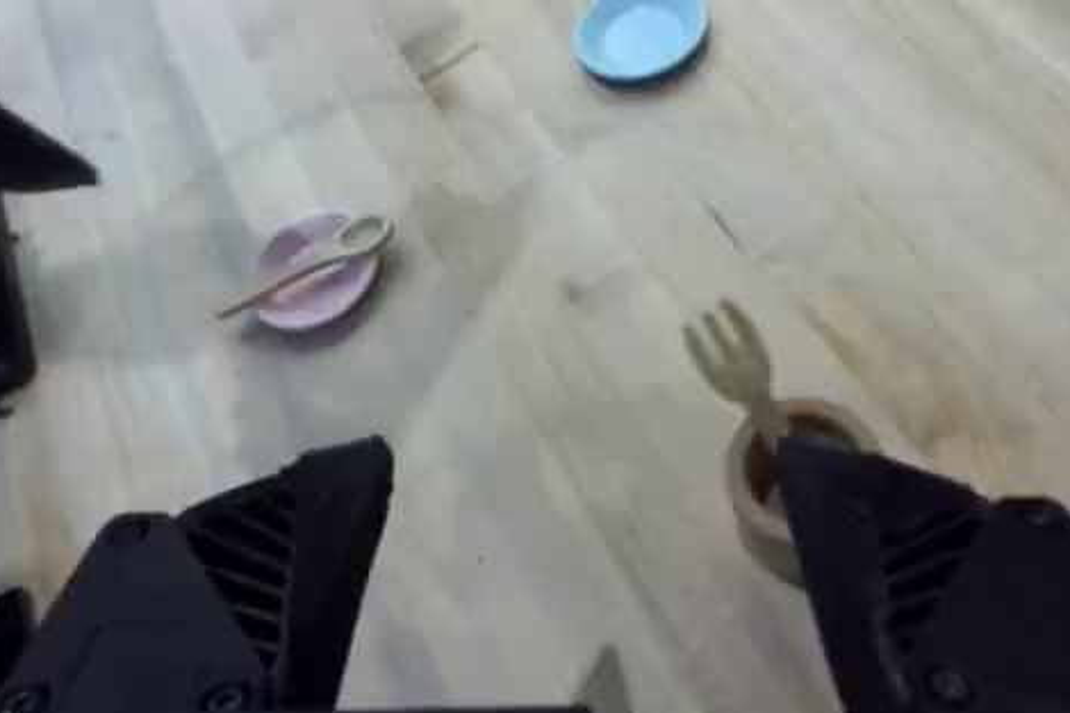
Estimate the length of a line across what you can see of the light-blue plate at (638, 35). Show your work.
Physical size ≈ 7.3 cm
Edge pixels: (577, 42), (700, 42)
Apparent size = 700 - 577 = 123 px
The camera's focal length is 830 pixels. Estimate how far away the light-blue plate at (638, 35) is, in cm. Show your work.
Distance from the camera = focal length × physical size / apparent size = 830 × 7.3 / 123 = 49.3 cm
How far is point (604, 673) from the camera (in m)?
0.351
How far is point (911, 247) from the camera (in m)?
0.394
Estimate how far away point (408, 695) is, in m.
0.367
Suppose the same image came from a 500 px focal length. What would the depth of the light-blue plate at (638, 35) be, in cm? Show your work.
Distance from the camera = focal length × physical size / apparent size = 500 × 7.3 / 123 = 29.7 cm
